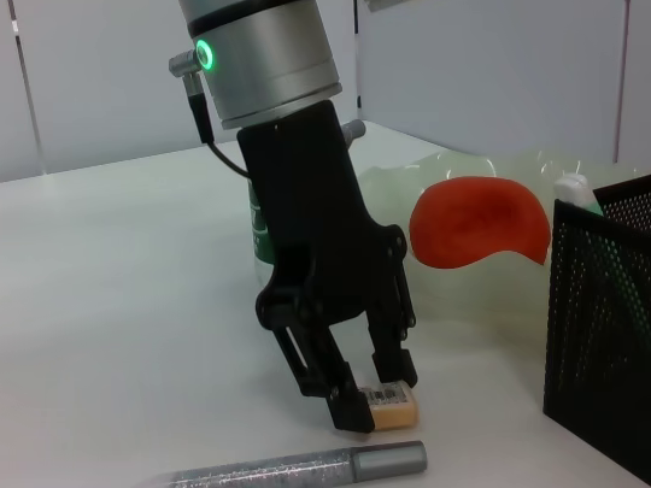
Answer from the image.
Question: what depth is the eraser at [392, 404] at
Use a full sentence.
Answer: The eraser at [392, 404] is at a depth of 35.5 cm.

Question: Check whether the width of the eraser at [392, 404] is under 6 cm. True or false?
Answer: True.

